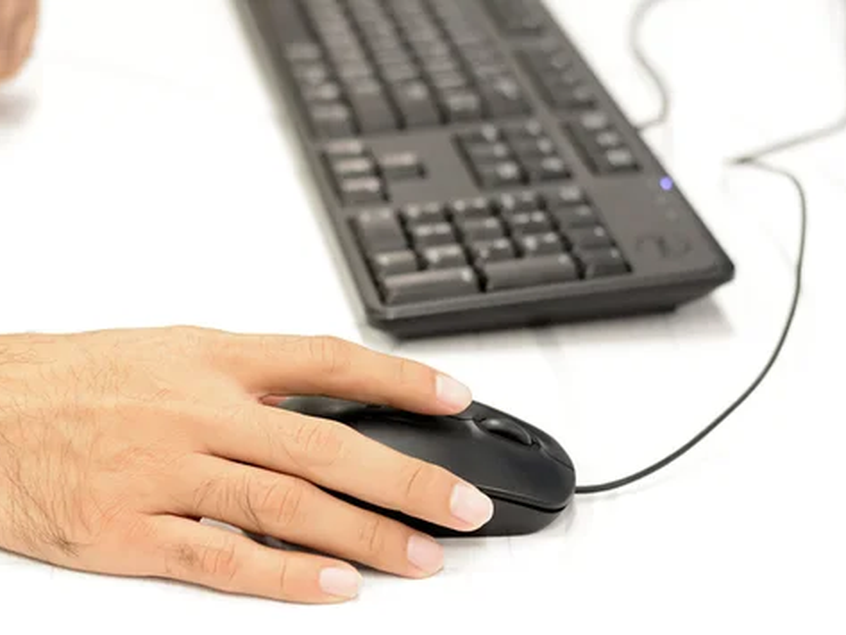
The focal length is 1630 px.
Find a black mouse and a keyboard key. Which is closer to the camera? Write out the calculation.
Black mouse: at (467, 455), depth ≈ 52.4 cm
Keyboard key: at (430, 285), depth ≈ 59.3 cm
Compare the depths: 52.4 < 59.3
Closer: black mouse
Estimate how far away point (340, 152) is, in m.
0.660
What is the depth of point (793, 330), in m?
0.613
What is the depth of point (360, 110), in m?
0.683
